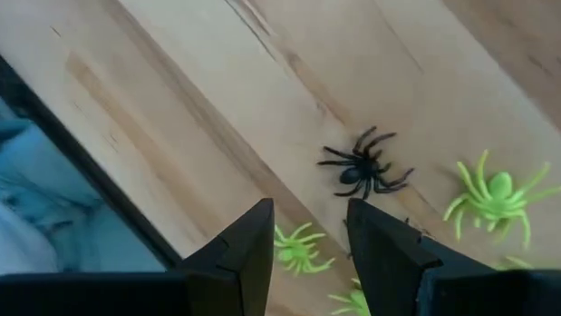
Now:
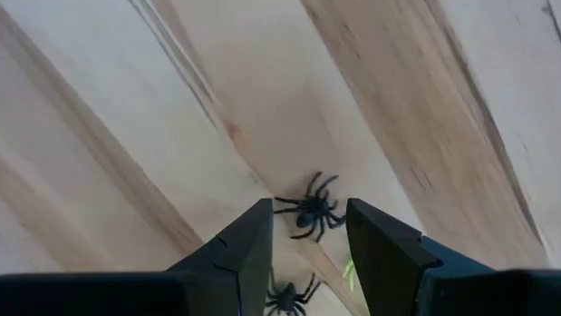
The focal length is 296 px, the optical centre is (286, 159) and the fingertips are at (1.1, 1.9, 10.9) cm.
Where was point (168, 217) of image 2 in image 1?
[243, 151]
